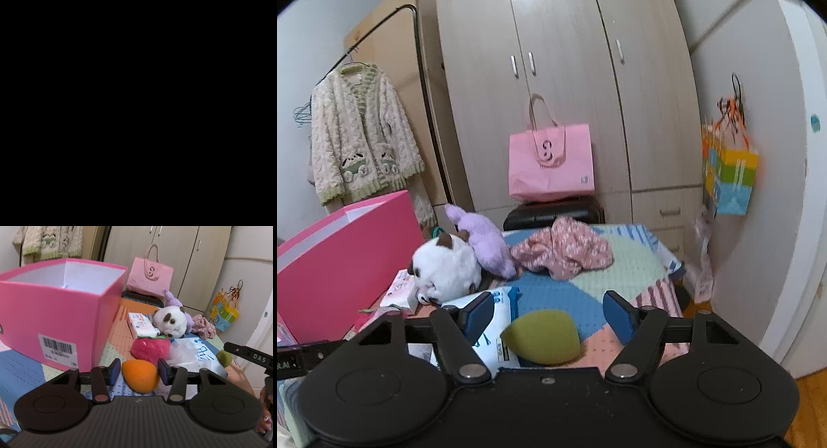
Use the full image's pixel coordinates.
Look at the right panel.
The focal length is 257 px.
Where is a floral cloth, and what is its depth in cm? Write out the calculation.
Pixel: (562, 251)
Endpoints: (535, 272), (597, 233)
Size in the image = √((597 − 535)² + (272 − 233)²) = 73 px
Real size ≈ 8.2 cm
Depth = focal length × real size ÷ size in the image = 257 × 8.2 ÷ 73 = 28.9 cm
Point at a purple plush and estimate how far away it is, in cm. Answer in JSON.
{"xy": [483, 241], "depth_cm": 27.6}
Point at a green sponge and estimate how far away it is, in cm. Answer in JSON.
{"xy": [542, 339], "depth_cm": 16.2}
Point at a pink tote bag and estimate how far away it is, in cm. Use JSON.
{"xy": [550, 165], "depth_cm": 90.6}
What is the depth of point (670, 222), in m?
1.070
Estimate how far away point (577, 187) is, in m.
0.885
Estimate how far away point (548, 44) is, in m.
0.811
